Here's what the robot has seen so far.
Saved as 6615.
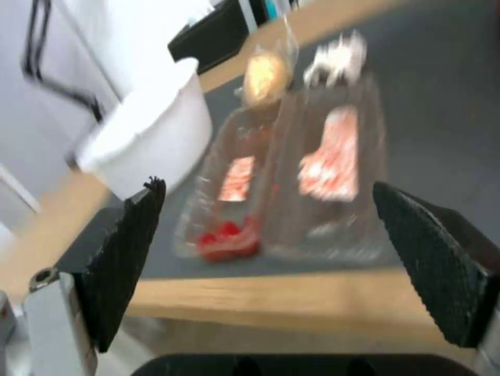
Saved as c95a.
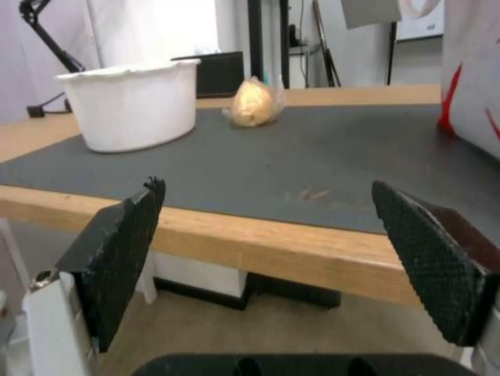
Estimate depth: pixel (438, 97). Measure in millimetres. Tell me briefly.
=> Around 542 mm.
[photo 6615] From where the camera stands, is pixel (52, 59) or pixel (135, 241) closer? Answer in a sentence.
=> Pixel (135, 241) is closer to the camera.
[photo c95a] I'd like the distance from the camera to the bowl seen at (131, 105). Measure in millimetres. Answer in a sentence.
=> It's about 374 mm away.
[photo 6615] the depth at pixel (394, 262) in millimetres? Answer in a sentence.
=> It's 192 mm away.
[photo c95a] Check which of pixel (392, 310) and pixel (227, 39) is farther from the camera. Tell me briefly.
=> Pixel (392, 310), by depth.
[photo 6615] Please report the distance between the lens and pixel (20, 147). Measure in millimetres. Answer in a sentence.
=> It's about 1062 mm away.
